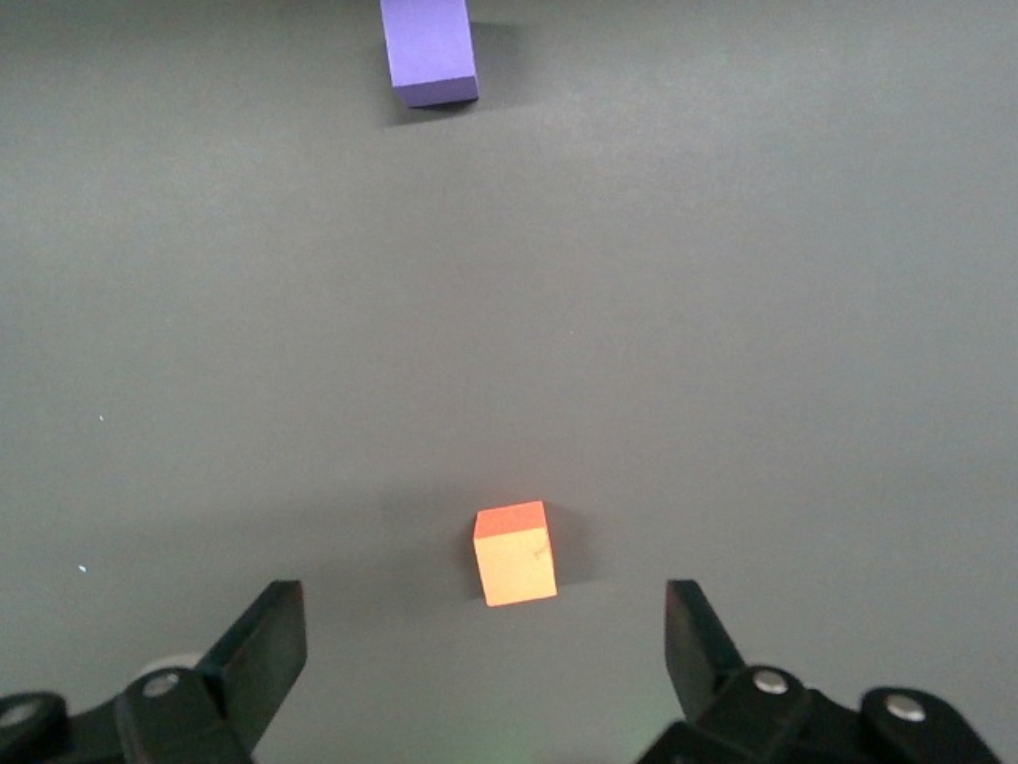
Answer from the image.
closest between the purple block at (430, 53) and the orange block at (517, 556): the purple block
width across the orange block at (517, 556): 6.4 centimeters
